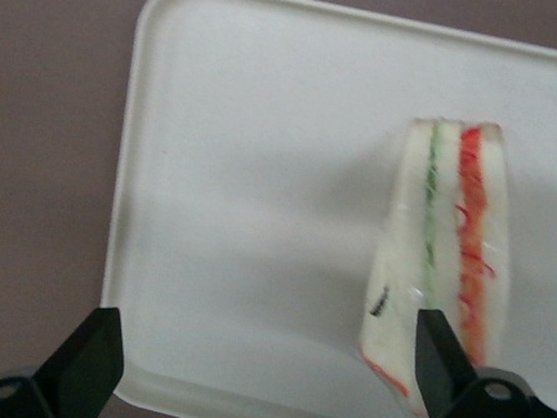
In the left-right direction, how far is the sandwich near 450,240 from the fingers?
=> Just about 7.7 cm right.
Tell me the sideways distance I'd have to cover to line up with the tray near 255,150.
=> About 1.9 cm left, I think.
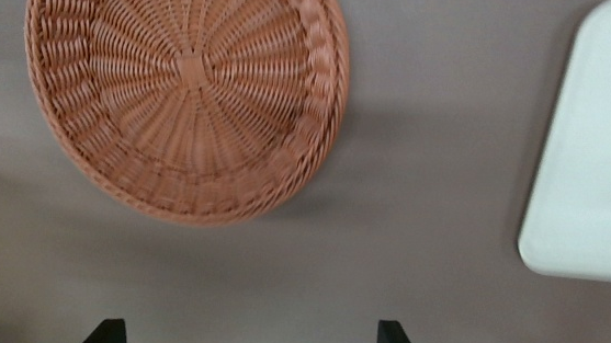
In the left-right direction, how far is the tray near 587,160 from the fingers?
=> Just about 30.5 cm right.
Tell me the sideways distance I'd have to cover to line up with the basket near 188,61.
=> About 8.2 cm left, I think.
